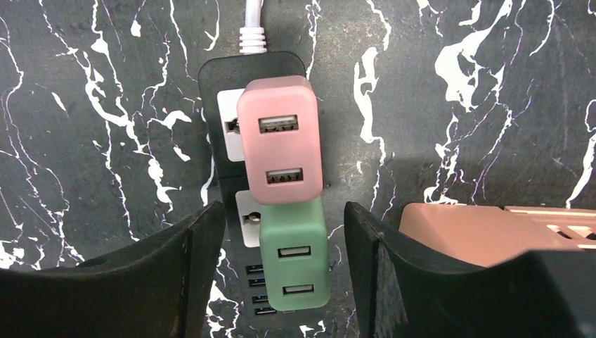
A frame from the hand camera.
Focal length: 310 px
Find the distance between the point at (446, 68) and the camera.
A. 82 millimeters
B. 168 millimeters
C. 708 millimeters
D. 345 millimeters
B.
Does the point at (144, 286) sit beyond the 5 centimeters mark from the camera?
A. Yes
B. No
A.
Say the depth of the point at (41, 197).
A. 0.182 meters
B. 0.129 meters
A.
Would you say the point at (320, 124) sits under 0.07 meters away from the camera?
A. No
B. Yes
A.
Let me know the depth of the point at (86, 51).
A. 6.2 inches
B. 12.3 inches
A.
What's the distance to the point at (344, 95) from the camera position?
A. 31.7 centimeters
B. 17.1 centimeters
B.
